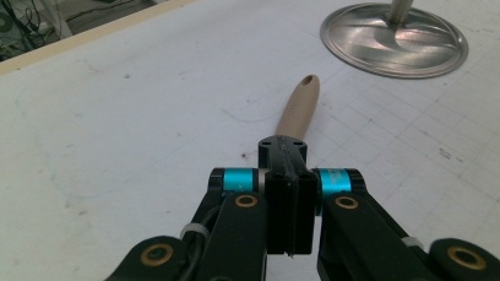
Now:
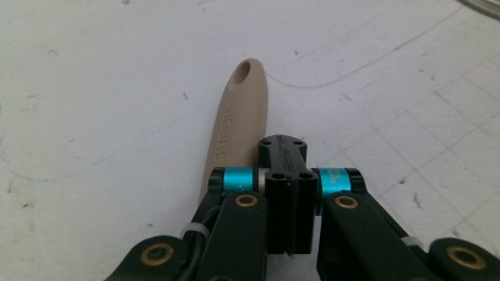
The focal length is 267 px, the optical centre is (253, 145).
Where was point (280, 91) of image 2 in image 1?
[239, 125]
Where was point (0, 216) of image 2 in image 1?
[64, 222]
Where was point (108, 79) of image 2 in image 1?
[123, 129]
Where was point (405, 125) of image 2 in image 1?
[315, 137]
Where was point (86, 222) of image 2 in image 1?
[124, 217]
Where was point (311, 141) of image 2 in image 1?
hidden
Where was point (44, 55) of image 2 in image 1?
[73, 118]
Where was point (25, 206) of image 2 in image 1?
[80, 214]
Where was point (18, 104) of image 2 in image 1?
[61, 152]
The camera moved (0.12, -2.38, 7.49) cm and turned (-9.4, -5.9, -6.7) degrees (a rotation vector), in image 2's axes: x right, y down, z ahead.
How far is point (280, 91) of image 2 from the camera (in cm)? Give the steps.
In image 1: (239, 125)
Lens distortion: small
Without the rotation = (239, 125) rotated by (9.4, 5.9, 6.7) degrees = (272, 80)
Disparity in y = 80 − 91 = -11 px
Pixels from centre = 80 − 145 = -65 px
Depth = (focal length × move down − pixels from centre × move ahead) / disparity = (267 × (-2.38) − (-65) × 7.49) / (-11) = (-635.46 − (-486.85)) / (-11) = -148.61 / (-11) = 13.5 cm
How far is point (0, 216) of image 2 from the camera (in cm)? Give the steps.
In image 1: (64, 222)
Lens distortion: small
Without the rotation = (64, 222) rotated by (9.4, 5.9, 6.7) degrees = (102, 154)
Disparity in x = 102 − 0 = 102 px
Pixels from centre = 102 − 253 = -151 px
Depth = (focal length × move right − pixels from centre × move ahead) / disparity = (267 × 0.12 − (-151) × 7.49) / 102 = (32.04 − (-1130.99)) / 102 = 1163.03 / 102 = 11.4 cm
